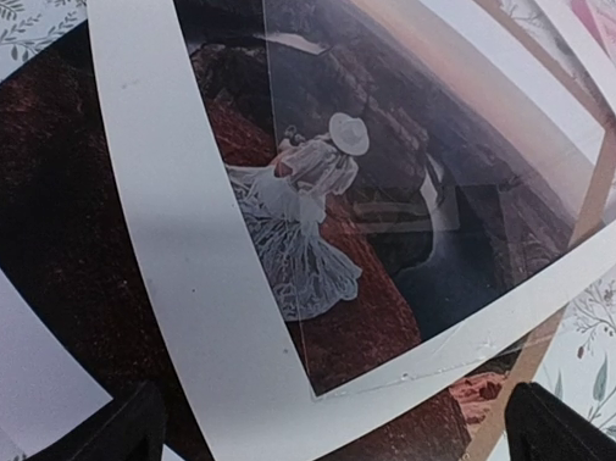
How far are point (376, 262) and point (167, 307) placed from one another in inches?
3.79

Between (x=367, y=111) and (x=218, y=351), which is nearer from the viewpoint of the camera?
(x=218, y=351)

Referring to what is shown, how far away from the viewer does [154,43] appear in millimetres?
199

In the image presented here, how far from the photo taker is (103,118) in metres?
0.182

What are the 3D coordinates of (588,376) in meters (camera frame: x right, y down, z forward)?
(0.174, 0.096, 0.210)

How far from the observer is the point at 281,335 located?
175 millimetres

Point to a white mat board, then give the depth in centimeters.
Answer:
[192, 256], 17.6 centimeters

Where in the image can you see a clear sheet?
(314, 61)

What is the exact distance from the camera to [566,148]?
9.97 inches

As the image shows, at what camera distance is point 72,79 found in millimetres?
181

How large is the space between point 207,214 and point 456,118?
0.507 ft

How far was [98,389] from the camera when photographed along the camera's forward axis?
0.494 ft

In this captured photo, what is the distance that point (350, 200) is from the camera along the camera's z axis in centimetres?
19.9

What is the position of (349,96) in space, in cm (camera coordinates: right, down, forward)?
(2.2, -7.3, 21.7)

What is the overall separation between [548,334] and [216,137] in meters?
0.209

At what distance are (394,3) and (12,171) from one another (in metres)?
0.255

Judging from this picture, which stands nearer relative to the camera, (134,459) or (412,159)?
(134,459)

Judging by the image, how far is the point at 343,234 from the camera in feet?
0.634

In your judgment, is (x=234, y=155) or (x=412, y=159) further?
(x=412, y=159)
